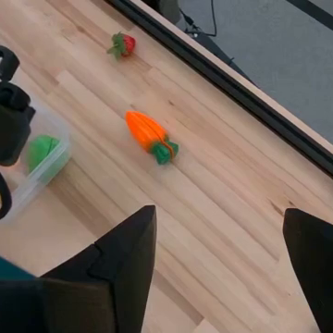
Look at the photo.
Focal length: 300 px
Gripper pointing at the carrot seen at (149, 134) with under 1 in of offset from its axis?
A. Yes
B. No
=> B. No
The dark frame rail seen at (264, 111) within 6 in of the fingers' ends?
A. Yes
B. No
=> B. No
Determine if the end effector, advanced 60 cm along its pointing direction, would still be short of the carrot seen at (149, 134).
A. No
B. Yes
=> A. No
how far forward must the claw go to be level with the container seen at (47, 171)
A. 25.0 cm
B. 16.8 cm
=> A. 25.0 cm
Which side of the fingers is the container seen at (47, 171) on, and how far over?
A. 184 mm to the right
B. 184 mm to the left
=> B. 184 mm to the left
